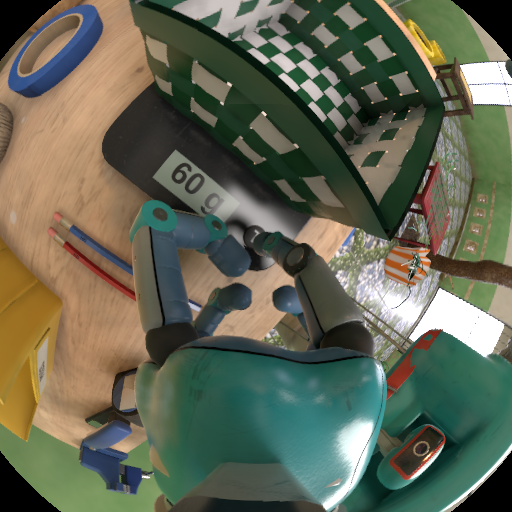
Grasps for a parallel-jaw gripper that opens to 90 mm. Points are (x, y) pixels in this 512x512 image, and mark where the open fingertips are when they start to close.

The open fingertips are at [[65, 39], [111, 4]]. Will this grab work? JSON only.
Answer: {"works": true}

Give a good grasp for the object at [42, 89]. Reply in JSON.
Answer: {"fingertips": [[63, 41], [114, 3]]}

